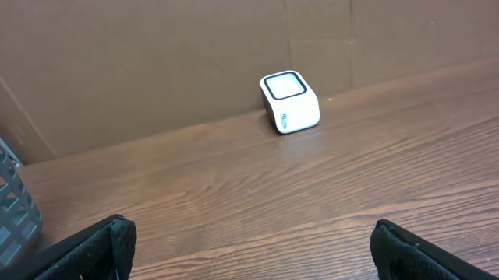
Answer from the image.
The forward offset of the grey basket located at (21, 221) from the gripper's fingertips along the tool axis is 16.2cm.
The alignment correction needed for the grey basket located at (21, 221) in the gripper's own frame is 28.2cm left and 15.3cm down.
